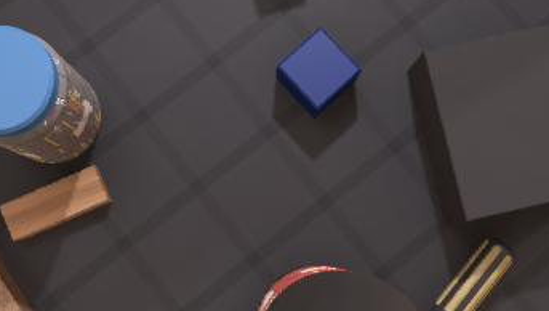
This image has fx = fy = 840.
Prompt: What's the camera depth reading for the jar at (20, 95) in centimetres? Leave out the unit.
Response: 42.3

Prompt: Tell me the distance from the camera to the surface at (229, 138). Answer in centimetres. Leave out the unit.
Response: 54.6

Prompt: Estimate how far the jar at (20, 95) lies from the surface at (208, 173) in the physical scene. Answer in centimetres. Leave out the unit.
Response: 15.3

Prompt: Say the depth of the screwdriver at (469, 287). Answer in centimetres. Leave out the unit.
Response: 51.7

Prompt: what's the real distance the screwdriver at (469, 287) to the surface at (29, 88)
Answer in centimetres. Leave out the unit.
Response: 28.3

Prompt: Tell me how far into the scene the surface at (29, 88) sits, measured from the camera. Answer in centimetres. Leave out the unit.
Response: 42.3

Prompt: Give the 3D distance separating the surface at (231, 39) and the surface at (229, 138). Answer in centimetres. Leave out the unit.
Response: 6.6

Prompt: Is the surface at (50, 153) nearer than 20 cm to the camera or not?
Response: no

